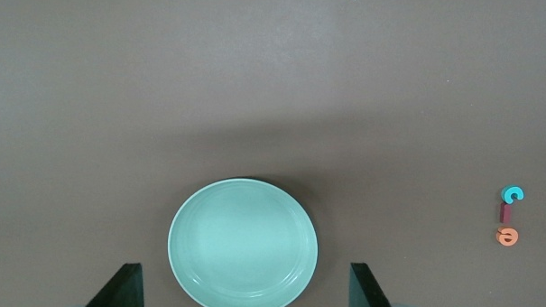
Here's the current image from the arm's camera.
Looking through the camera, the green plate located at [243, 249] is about 0.477m away.
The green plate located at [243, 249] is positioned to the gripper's left.
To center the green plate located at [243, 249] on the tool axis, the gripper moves 0.026m to the left and 0.116m down.
